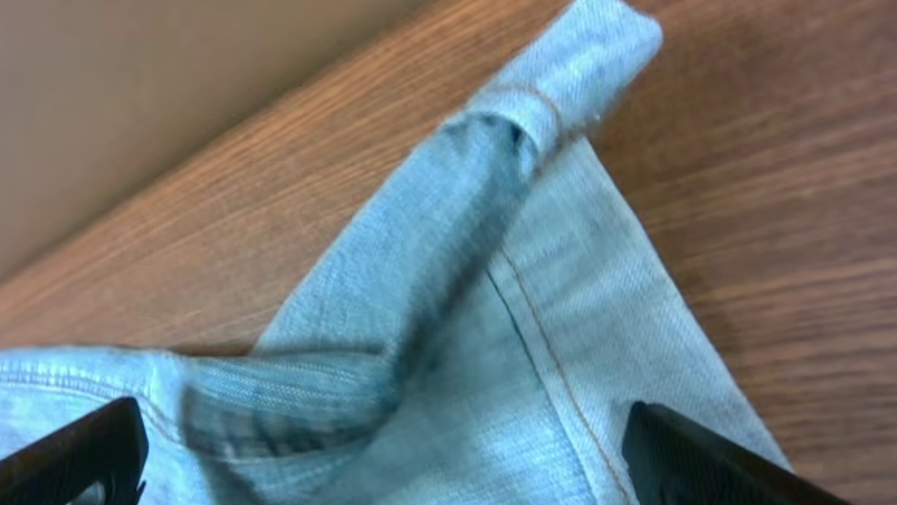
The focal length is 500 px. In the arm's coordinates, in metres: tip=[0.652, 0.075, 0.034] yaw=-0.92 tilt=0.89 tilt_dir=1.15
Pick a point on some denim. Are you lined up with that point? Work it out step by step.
Denim: at (482, 324)
Spot straight below the gripper: (462, 421)
Gap right in the image: about 0.006 m
Gap up in the image: about 0.023 m
Image right, in the arm's axes = (cos(yaw), sin(yaw)) = (cos(-0.92), sin(-0.92)) = (0.606, -0.796)
Image up, in the arm's axes = (-sin(yaw), cos(yaw)) = (0.796, 0.606)
Move = gap right * image right + gap up * image up = 0.006 * (0.606, -0.796) + 0.023 * (0.796, 0.606) = (0.022, 0.009) m
Target = tip + move = (0.652, 0.075) + (0.022, 0.009) = (0.674, 0.084) m
Length of the move = sqrt(0.022^2 + 0.009^2) = 0.024 m
Lined up (within 0.02 m)? 0.024 >= 0.02, so no
